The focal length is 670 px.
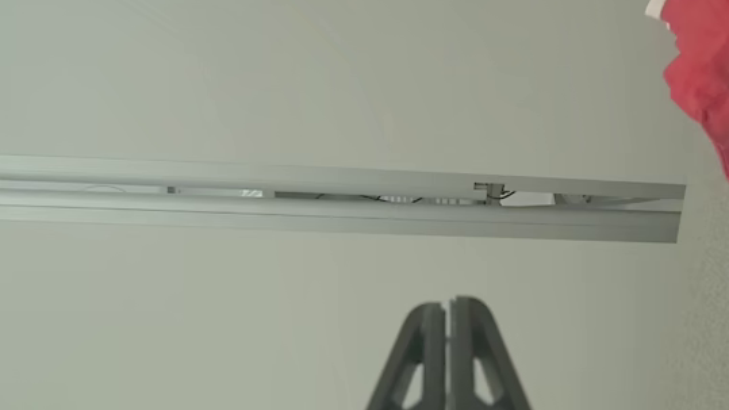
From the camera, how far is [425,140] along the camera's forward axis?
78.1 cm

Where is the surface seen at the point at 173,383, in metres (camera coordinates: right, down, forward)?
(-0.249, 0.237, 0.895)

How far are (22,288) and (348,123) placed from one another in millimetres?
477

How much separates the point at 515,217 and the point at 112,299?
1.708 ft

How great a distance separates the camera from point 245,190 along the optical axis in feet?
2.75

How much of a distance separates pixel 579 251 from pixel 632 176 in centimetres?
10.5

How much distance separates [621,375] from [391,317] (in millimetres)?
295

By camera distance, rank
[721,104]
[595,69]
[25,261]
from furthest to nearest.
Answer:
[25,261]
[595,69]
[721,104]

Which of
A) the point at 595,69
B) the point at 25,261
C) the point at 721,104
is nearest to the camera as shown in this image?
the point at 721,104

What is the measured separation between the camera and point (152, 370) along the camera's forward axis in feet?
2.94

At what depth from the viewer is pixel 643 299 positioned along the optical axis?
75.5 cm

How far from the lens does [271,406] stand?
88.1cm

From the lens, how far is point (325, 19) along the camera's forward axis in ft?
2.53

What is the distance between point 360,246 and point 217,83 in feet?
0.83

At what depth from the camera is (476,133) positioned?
765 mm

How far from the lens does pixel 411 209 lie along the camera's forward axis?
0.80m

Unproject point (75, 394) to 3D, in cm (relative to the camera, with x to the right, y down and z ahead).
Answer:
(-38.4, 25.5, 91.9)

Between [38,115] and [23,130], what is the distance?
0.093ft

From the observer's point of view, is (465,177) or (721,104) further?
(465,177)

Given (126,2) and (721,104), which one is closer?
(721,104)

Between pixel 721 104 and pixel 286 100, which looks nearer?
pixel 721 104

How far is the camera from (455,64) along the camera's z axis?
752mm

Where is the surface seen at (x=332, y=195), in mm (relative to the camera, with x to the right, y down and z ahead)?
(-38, -10, 828)
